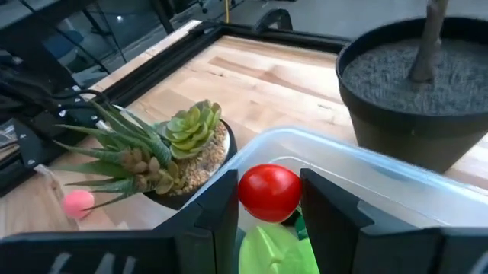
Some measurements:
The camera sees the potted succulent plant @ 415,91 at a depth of 18 cm.
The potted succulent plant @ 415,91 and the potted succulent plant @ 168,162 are 20 cm apart.
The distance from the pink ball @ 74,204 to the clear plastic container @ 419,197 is 34 cm.
